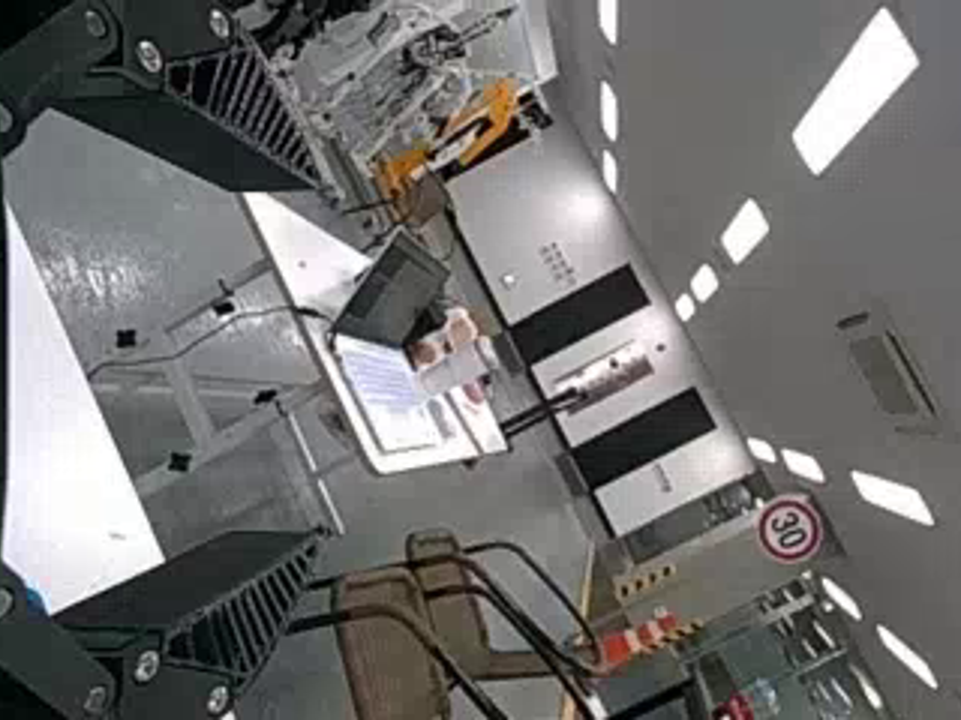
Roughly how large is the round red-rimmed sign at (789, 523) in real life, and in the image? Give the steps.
Real span ≈ 47.2 cm
Edges: (789, 496), (789, 562)
Span in the image = 562 − 496 = 66 px
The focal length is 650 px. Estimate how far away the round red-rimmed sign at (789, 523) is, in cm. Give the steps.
Depth = focal length × real span ÷ span in the image = 650 × 47.2 ÷ 66 = 464.8 cm
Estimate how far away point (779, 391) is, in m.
6.76
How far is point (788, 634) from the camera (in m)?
10.01
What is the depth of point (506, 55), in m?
6.64
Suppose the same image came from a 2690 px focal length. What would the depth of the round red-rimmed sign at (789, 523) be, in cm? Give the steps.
Depth = focal length × real span ÷ span in the image = 2690 × 47.2 ÷ 66 = 1923.8 cm
